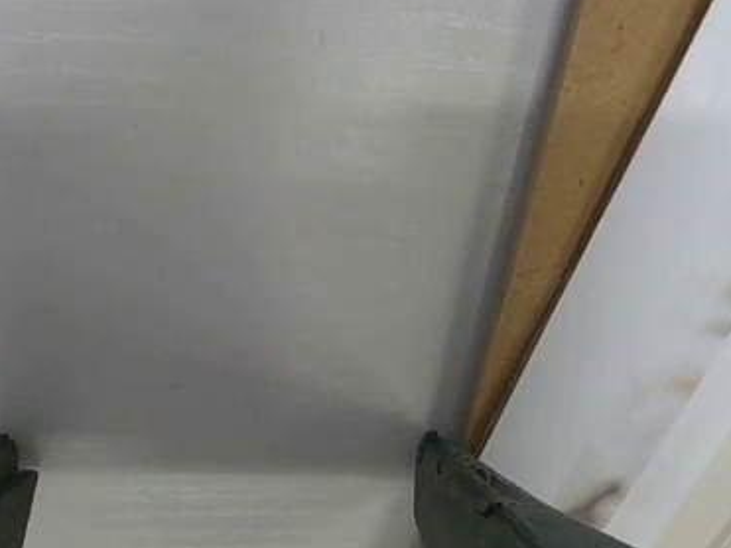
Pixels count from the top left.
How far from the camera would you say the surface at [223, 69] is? 11.4 centimetres
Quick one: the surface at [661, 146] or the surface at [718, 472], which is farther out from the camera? The surface at [718, 472]
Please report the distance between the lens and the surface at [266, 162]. 12.1 centimetres
